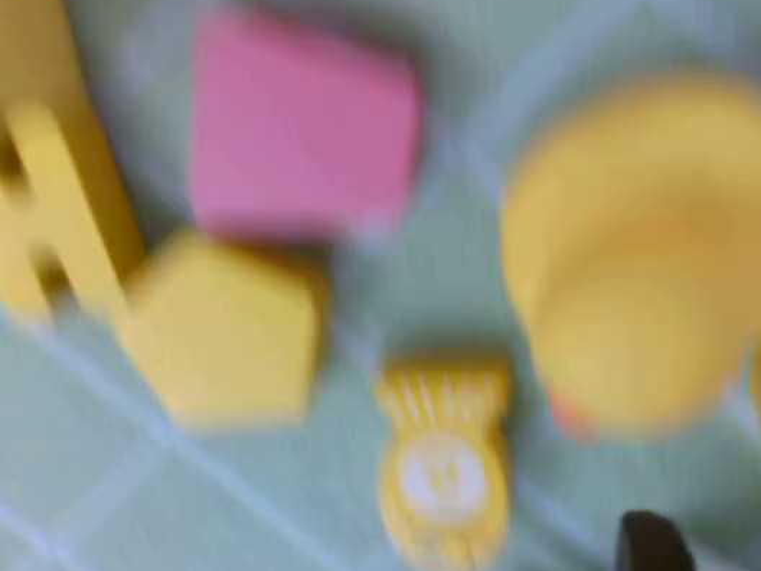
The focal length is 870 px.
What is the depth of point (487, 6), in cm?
13.6
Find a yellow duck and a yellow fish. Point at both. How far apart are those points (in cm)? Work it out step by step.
Yellow duck: at (663, 254), depth ≈ 11.6 cm
Yellow fish: at (444, 470), depth ≈ 15.3 cm
Offset in the image plane ≈ 4.5 cm
Depth offset = 15.3 - 11.6 = 3.7 cm
Straight-line distance = √(offset in the image plane² + depth offset²) = √(4.5² + 3.7²) = 5.8 cm
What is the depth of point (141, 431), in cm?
17.0
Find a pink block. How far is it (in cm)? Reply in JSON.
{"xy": [304, 123], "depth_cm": 13.2}
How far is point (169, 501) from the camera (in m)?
0.175
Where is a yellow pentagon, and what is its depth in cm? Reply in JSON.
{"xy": [232, 326], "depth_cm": 14.7}
